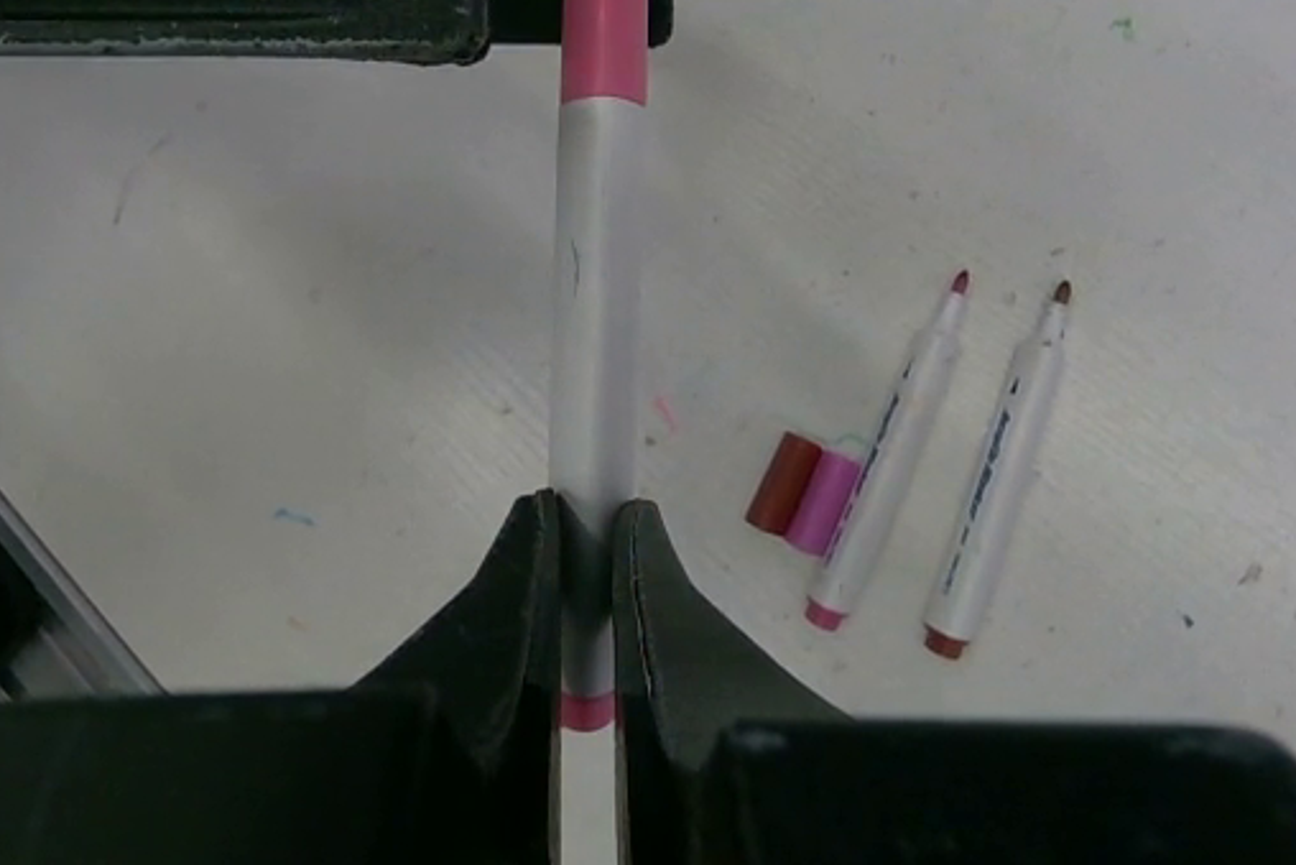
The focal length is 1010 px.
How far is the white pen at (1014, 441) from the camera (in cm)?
28.4
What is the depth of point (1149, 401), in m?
0.279
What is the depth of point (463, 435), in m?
0.339
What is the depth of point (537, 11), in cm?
16.5
